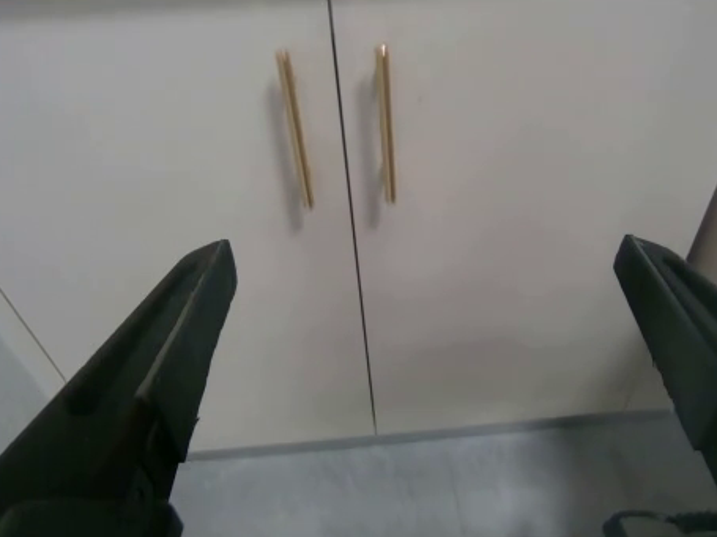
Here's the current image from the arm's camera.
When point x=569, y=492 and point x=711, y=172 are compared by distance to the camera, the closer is point x=711, y=172.
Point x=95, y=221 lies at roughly 20.9 in from the camera.
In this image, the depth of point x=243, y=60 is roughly 17.3 in.
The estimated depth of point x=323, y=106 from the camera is 18.5 in.
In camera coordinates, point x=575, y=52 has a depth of 17.7 in.
